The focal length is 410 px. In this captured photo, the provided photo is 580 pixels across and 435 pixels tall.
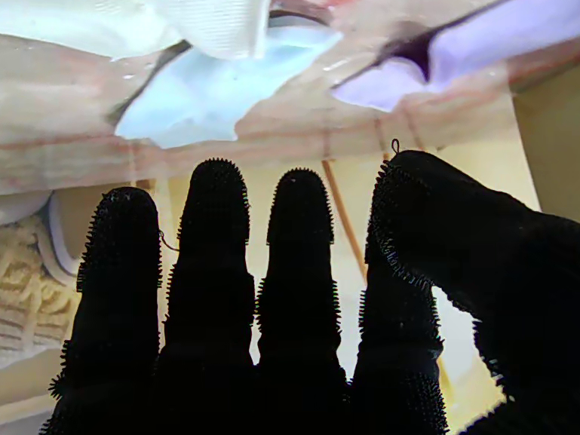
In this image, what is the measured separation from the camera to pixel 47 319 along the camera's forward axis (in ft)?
1.537

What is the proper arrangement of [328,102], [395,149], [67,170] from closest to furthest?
[328,102]
[67,170]
[395,149]

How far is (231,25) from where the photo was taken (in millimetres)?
155

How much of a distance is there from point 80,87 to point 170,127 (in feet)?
0.249

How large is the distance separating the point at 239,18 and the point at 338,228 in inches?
18.53

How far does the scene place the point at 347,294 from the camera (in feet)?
1.984

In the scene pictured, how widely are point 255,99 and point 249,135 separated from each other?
0.313ft

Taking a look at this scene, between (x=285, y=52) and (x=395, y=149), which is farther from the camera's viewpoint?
(x=395, y=149)

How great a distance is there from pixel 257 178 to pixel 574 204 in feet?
1.211

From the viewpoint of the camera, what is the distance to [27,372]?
43.6cm

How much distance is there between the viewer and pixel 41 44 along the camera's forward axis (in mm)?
170

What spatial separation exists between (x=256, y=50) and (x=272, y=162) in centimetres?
34.1

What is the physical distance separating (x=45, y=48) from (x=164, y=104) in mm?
76

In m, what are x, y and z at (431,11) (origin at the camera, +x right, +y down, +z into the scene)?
(0.067, -0.098, 0.192)

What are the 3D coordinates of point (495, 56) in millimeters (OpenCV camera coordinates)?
(127, -100, 250)

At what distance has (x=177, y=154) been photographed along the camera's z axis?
390 millimetres

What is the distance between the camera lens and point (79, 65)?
0.192 metres

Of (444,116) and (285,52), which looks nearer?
(285,52)

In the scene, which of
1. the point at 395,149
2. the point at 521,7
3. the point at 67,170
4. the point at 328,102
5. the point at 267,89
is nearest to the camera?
the point at 521,7

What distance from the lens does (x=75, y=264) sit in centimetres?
49.5

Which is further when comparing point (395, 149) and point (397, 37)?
point (395, 149)

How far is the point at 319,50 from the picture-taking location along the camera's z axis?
20.6cm

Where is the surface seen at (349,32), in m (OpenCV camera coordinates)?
(0.029, -0.091, 0.200)
